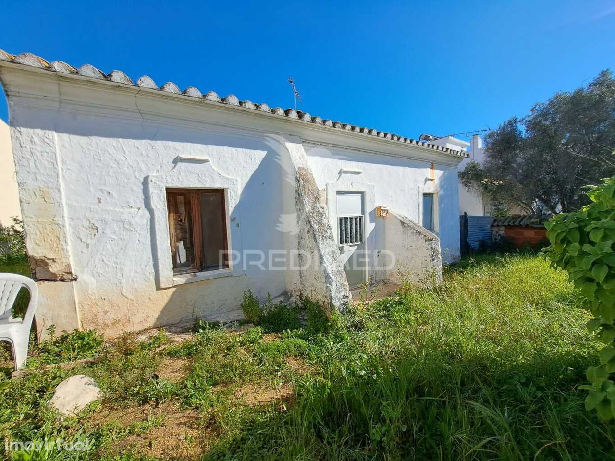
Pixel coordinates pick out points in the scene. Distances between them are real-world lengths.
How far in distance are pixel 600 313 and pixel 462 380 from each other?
126 centimetres

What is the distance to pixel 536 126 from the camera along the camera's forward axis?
8117 mm

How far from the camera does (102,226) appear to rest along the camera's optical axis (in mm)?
3449

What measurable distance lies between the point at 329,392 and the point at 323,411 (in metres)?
0.17

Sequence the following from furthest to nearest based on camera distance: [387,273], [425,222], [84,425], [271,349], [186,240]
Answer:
[425,222]
[387,273]
[186,240]
[271,349]
[84,425]

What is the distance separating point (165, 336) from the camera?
11.8 ft

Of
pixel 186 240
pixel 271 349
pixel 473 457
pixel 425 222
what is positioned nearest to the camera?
pixel 473 457

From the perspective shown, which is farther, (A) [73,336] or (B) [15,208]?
(B) [15,208]

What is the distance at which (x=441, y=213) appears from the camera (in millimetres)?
8062

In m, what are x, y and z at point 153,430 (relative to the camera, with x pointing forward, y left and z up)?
(2.09, 1.33, -1.74)

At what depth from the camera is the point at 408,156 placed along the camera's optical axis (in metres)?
6.98

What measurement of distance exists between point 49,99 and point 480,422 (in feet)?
18.7

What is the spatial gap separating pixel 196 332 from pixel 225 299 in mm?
725

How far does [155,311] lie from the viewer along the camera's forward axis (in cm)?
385

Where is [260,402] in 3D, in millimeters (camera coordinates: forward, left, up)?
(2363, 459, -1688)

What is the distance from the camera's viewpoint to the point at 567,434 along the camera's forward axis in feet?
5.61

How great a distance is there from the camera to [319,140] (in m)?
5.29

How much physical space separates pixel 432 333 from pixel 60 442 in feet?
11.8

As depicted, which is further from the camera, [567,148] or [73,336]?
[567,148]

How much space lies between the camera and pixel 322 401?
2.13 m

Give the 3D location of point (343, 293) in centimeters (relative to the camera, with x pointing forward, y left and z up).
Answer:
(404, -61, -105)

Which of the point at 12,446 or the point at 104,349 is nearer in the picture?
the point at 12,446

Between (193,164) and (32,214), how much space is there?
2067mm
